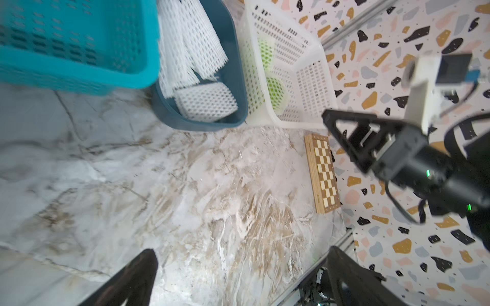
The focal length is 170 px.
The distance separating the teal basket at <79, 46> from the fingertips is 12.3 in.
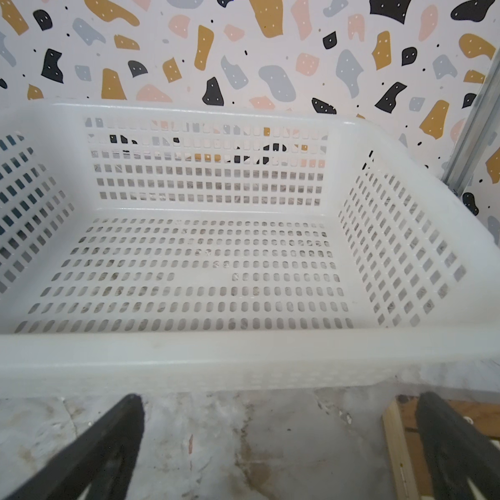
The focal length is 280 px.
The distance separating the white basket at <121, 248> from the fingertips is 9.5 in.
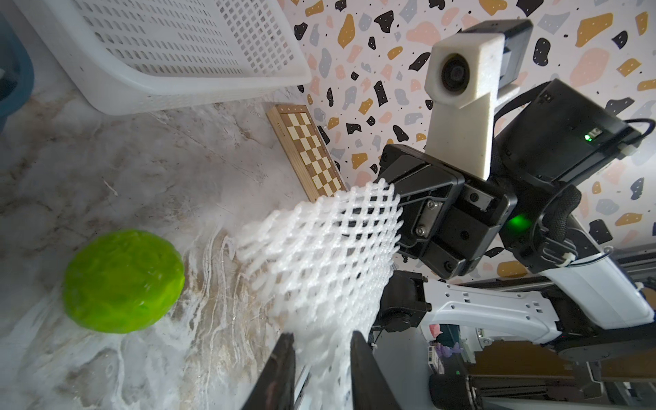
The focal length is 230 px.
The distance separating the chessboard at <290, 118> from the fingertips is 17.0 in.
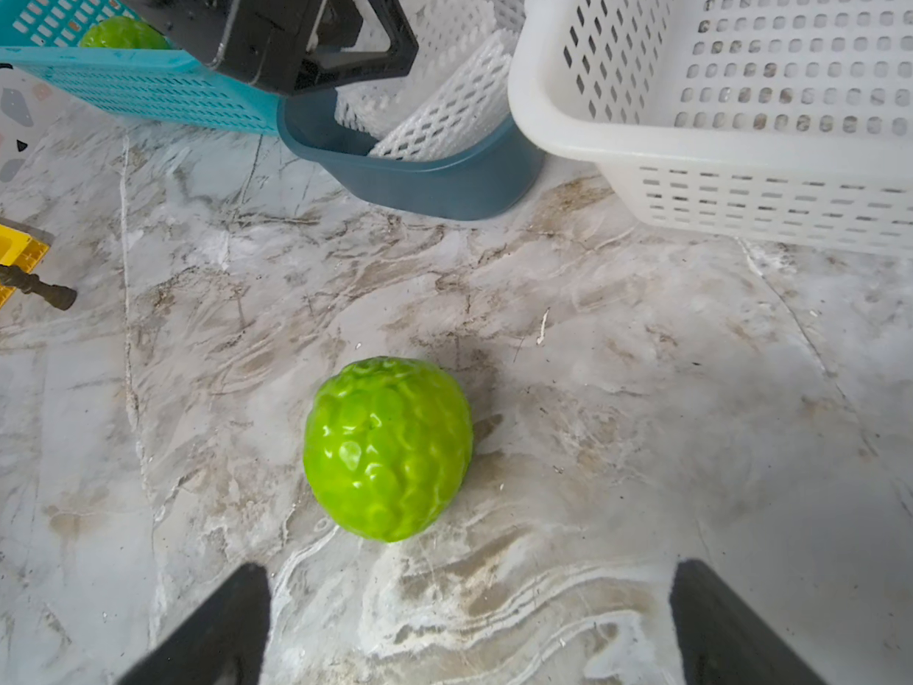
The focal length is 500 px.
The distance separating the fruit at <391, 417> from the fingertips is 4.1 in.
